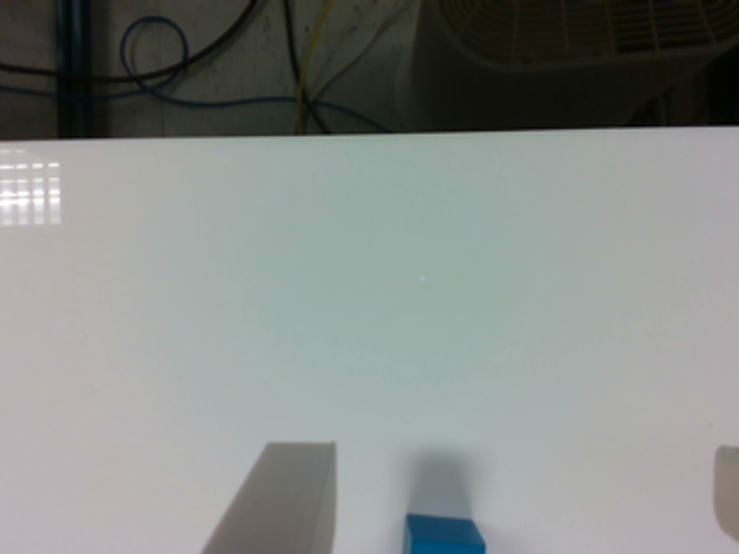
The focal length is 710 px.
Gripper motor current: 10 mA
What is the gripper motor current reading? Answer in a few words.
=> 10 mA
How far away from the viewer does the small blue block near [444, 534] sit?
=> About 28.5 centimeters from the camera.
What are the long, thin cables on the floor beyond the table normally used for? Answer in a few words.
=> Carrying power or data
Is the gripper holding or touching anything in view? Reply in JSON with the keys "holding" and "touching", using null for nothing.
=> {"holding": null, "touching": null}
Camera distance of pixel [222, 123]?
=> Depth: 126.0 centimeters.
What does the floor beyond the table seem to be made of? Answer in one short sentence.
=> The floor looks like it is made of concrete.
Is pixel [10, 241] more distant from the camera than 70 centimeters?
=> nope
